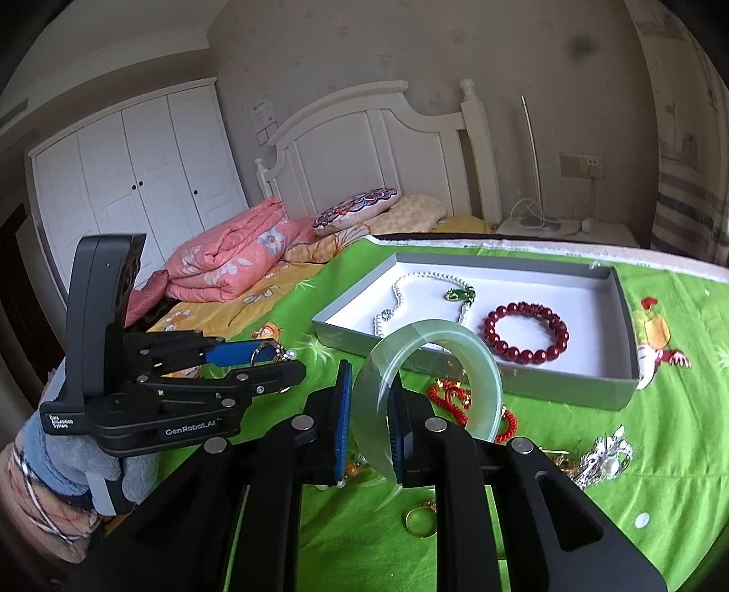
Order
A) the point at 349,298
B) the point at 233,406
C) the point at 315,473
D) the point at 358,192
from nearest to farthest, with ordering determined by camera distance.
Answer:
the point at 315,473 < the point at 233,406 < the point at 349,298 < the point at 358,192

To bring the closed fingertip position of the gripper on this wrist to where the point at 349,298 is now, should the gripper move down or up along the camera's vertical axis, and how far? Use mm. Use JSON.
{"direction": "up", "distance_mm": 39}

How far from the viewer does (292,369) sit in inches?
7.00

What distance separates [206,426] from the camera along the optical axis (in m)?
0.107

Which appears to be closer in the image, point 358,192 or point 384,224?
point 384,224

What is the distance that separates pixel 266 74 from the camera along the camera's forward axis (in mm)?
1281

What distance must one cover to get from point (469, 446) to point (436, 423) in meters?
0.014

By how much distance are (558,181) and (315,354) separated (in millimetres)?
1032

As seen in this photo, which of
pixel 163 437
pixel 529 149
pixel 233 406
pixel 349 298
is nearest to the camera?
pixel 163 437

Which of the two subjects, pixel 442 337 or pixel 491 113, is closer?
pixel 442 337

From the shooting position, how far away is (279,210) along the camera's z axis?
123.8cm

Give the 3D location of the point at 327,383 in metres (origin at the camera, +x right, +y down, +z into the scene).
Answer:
(-0.035, 0.073, 0.243)

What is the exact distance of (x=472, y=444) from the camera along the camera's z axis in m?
0.066

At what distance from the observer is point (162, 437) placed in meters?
0.092

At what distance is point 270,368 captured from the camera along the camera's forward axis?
0.167 meters

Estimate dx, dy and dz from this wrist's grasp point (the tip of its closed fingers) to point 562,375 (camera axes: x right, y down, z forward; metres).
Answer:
(0.124, 0.011, 0.014)

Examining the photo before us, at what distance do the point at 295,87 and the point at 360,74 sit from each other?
483 millimetres

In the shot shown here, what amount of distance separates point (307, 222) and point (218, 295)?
23.06 inches

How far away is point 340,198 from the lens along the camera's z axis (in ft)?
4.770

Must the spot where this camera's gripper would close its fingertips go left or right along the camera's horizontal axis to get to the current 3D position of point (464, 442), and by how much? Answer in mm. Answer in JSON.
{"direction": "right", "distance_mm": 26}

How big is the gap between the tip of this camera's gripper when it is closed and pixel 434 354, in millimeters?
87

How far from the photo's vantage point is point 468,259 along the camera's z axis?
0.329 meters

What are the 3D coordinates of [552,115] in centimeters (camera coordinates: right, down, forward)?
(65.2, -65.3, 65.8)

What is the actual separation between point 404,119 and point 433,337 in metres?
1.177

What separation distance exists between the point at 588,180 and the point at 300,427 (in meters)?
1.128

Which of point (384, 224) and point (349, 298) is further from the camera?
point (384, 224)

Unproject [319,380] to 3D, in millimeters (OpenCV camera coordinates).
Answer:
(-44, 73, 249)
